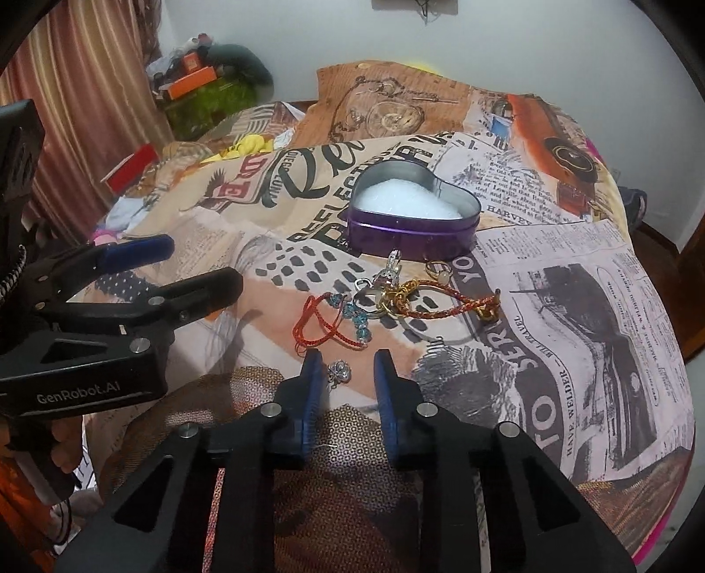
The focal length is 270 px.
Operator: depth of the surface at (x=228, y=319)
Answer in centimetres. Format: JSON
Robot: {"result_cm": 15.1}
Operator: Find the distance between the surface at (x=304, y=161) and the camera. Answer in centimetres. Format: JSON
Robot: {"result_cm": 30.8}
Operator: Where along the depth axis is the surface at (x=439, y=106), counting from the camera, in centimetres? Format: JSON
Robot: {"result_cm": 45.3}
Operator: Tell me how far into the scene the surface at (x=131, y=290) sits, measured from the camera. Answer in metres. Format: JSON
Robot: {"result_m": 0.204}
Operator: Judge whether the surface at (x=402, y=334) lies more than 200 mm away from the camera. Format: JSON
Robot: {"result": false}
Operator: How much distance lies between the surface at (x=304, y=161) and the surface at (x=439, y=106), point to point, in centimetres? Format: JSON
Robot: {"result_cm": 37.0}
